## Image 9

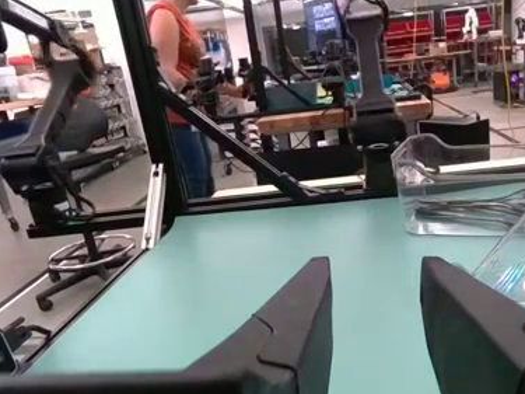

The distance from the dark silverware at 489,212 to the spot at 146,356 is 46.3 centimetres.
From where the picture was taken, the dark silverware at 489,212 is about 58.7 centimetres away.
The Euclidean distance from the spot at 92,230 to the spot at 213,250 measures 33.9 centimetres.
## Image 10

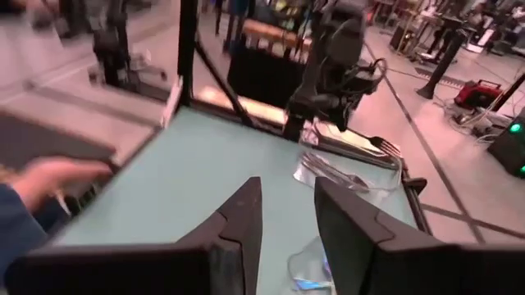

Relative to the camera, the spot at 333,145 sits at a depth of 85.7 centimetres.
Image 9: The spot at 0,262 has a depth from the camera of 357.6 centimetres.
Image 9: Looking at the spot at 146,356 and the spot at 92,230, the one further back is the spot at 92,230.
